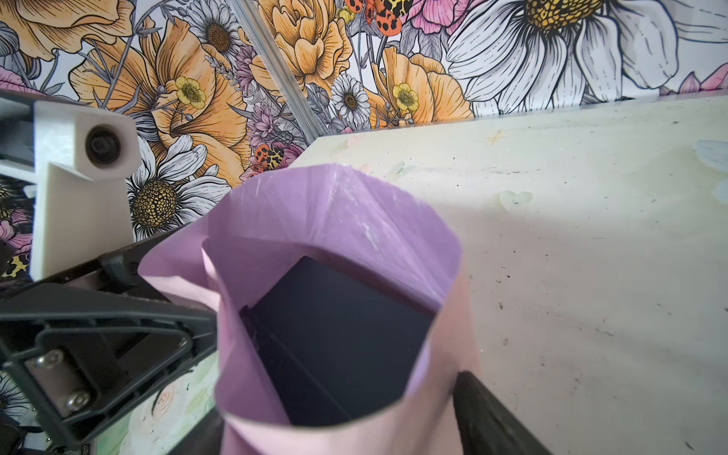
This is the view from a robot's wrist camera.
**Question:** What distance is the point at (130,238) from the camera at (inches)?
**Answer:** The camera is 6.7 in from the point at (130,238).

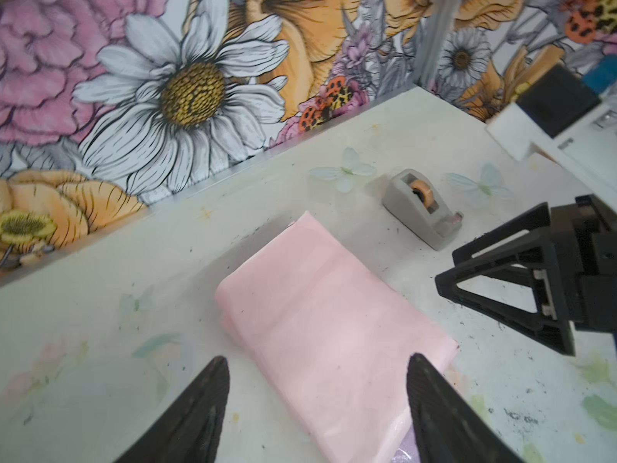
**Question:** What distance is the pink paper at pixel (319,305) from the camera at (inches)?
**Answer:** The camera is 10.1 in from the pink paper at pixel (319,305).

